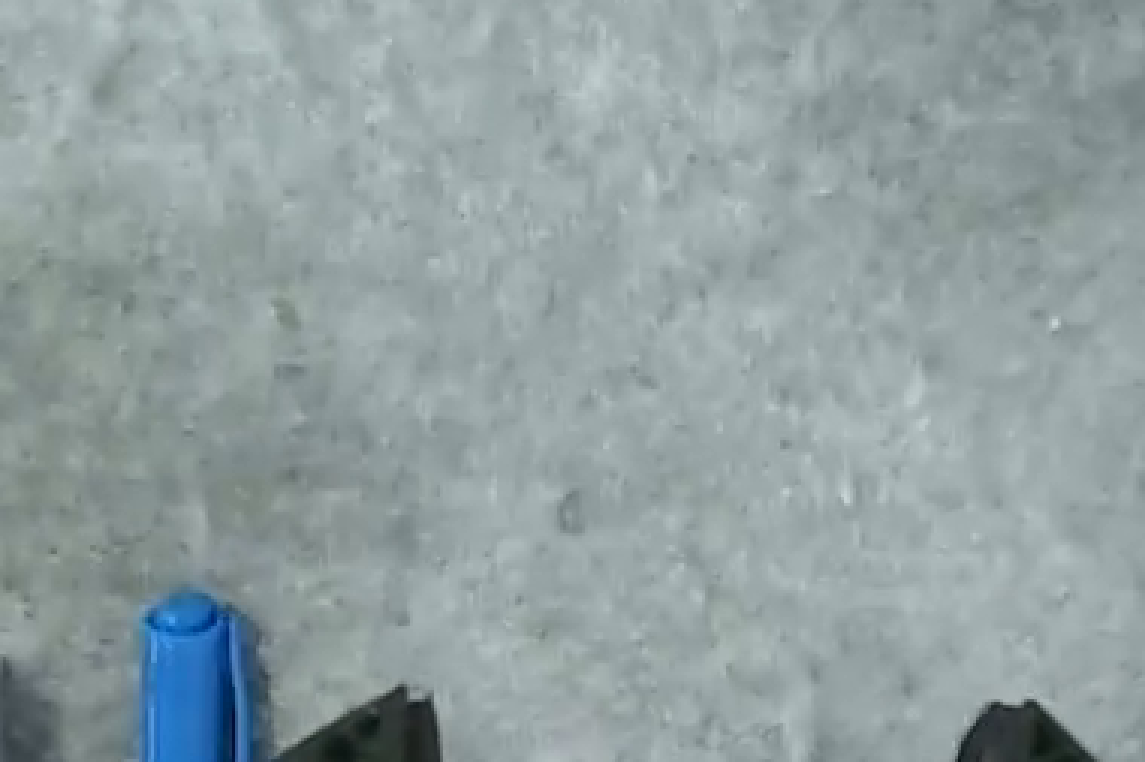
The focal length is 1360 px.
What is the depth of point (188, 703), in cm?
19.2
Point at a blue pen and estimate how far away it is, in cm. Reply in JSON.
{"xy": [191, 703], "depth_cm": 19.3}
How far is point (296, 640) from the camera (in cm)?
19.9
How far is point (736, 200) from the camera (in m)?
0.172
